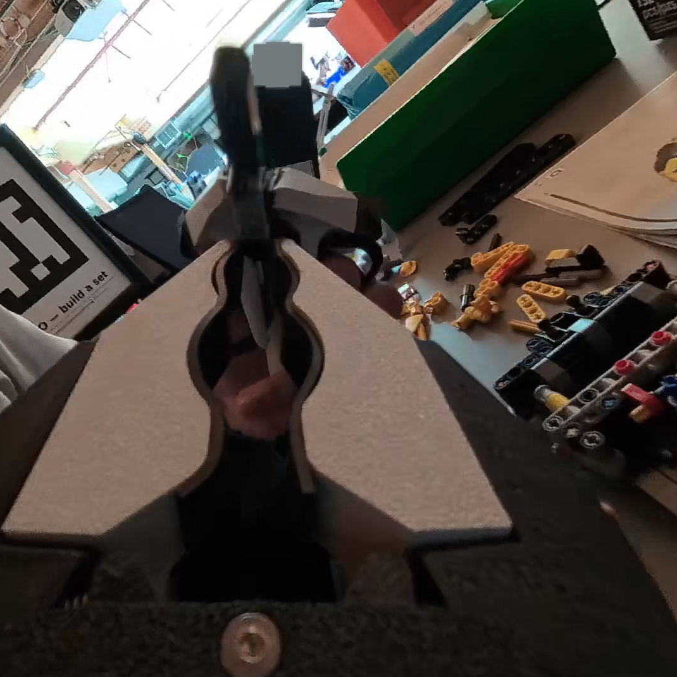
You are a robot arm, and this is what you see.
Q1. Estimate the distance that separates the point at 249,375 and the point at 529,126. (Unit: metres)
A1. The point at 529,126 lies at a distance from the point at 249,375 of about 0.446 m.

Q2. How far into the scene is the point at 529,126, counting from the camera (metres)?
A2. The point at 529,126 has a depth from the camera of 0.534 m.

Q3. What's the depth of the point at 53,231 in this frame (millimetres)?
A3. In this image, the depth of the point at 53,231 is roughly 653 mm.

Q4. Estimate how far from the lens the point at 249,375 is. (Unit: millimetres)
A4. Measured from the camera, the point at 249,375 is 231 mm away.

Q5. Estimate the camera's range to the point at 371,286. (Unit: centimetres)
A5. Along the camera's viewing axis, the point at 371,286 is 21.4 cm out.

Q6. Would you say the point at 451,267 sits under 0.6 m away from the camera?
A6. yes

